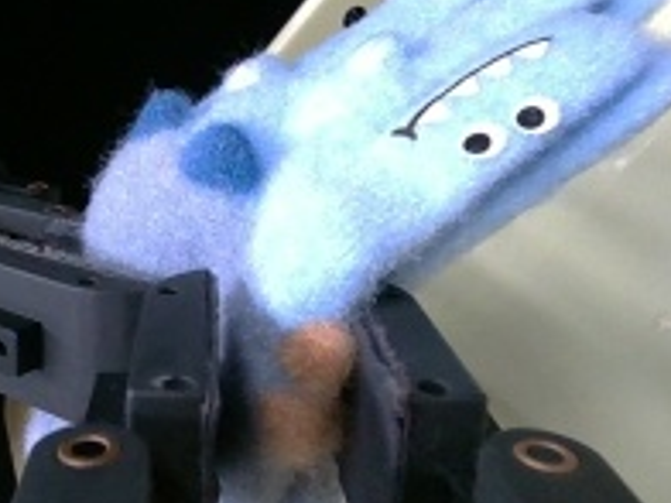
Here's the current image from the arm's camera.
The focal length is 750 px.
pixel (x=385, y=302) z-depth (inches) = 3.7
pixel (x=11, y=391) z-depth (inches) = 4.6
pixel (x=535, y=220) z-depth (inches) = 9.7
pixel (x=361, y=306) z-depth (inches) = 3.7
pixel (x=340, y=11) z-depth (inches) = 8.9
pixel (x=542, y=104) z-depth (inches) = 3.6
pixel (x=302, y=46) distance from viewpoint (inches) = 8.9
